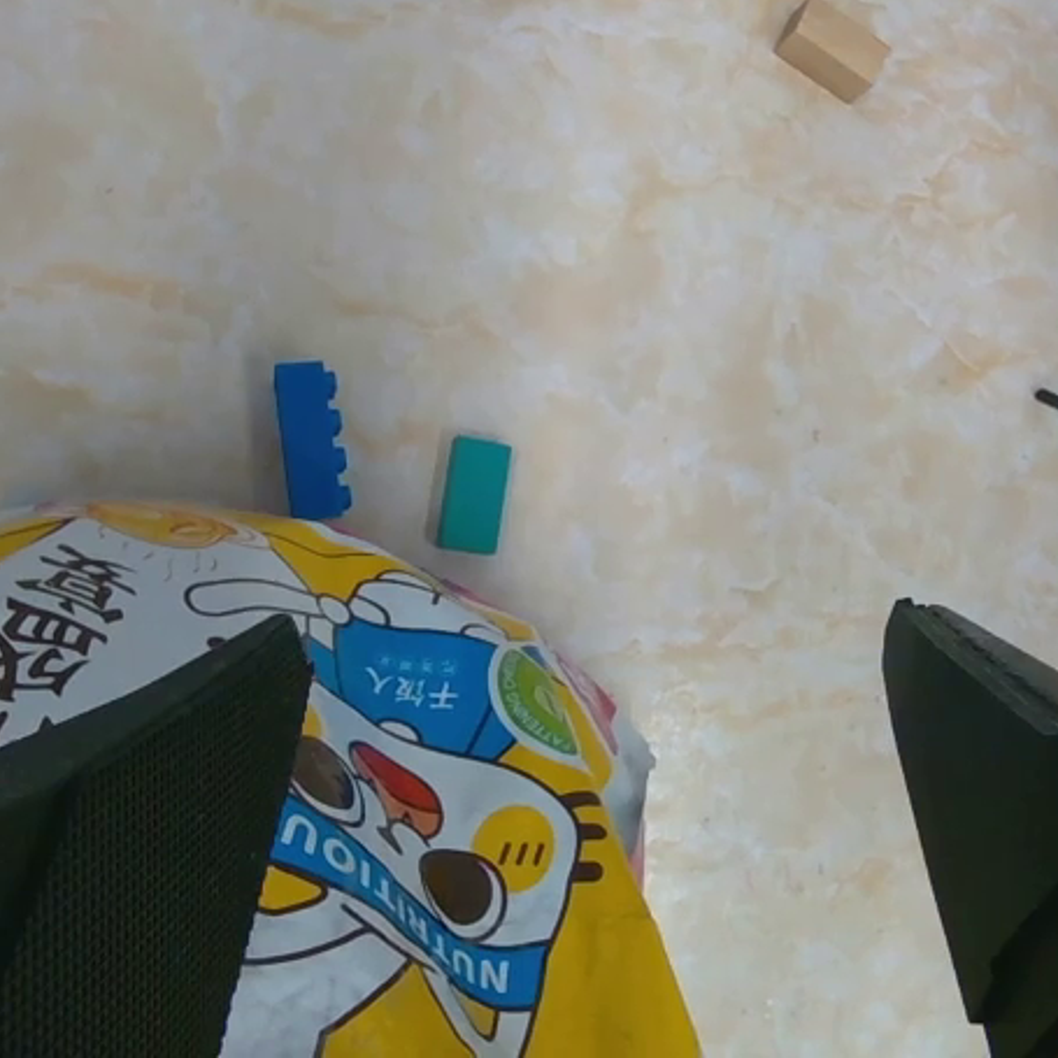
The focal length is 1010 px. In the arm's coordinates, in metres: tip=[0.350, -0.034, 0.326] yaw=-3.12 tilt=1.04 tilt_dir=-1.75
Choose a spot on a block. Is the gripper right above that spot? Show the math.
Block: at (833, 47)
Where the gripper would land: (435, 634)
Offset right in the image ≈ 0.210 m
Offset up in the image ≈ 0.295 m
Image right, in the arm's axes = (cos(yaw), sin(yaw)) = (cos(-3.12), sin(-3.12)) = (-1.000, -0.022)
Image up, in the arm's axes = (-sin(yaw), cos(yaw)) = (0.022, -1.000)
Move = offset right · image right + offset up · image up = 0.210 · (-1.000, -0.022) + 0.295 · (0.022, -1.000) = (-0.204, -0.300) m
Goal = tip + move = (0.350, -0.034) + (-0.204, -0.300) = (0.146, -0.334) m
Distance to move = √((-0.204)² + (-0.300)²) = 0.363 m
Lined up (within 0.02 m)? 0.363 ≥ 0.02, so no
